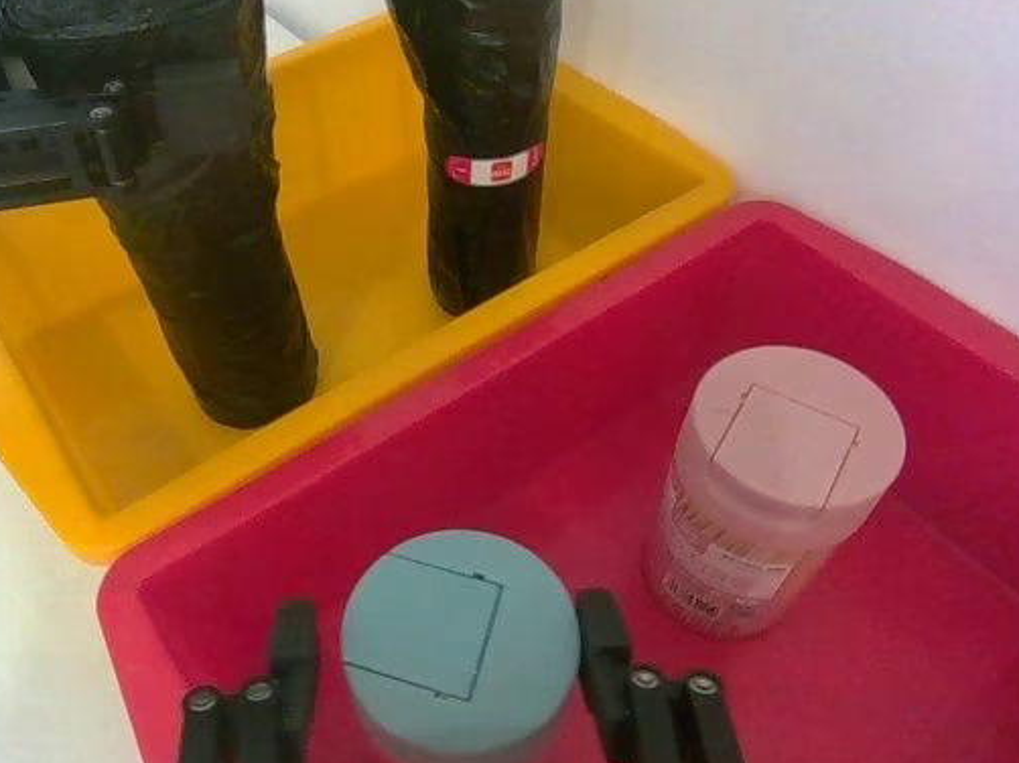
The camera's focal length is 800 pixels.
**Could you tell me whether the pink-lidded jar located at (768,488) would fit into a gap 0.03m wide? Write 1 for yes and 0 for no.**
0

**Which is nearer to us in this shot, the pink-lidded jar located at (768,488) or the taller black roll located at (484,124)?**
Pretty sure it's the pink-lidded jar.

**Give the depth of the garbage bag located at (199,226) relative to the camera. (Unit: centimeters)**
21.5cm, roughly.

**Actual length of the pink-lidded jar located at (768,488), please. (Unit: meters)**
That's around 0.085m.

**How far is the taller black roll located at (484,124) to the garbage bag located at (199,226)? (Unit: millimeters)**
I'd say 96mm.

